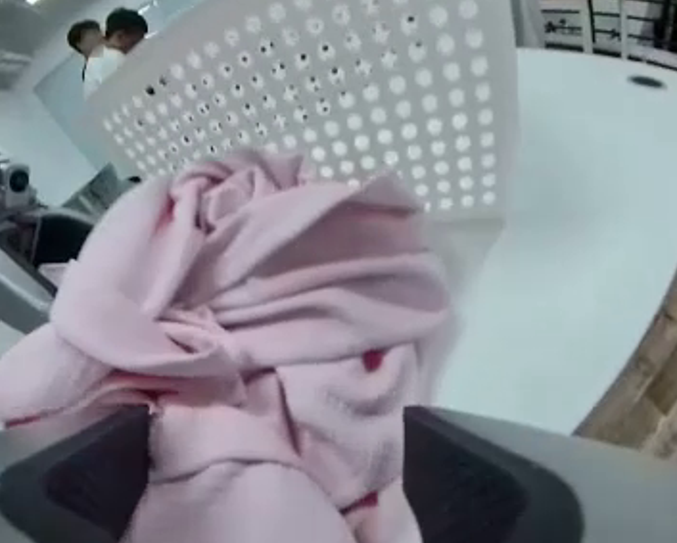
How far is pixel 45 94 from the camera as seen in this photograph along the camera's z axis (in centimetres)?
234.5

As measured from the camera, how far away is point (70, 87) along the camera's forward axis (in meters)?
2.496

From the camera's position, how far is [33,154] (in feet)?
7.162

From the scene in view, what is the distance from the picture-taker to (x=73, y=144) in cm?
295.8
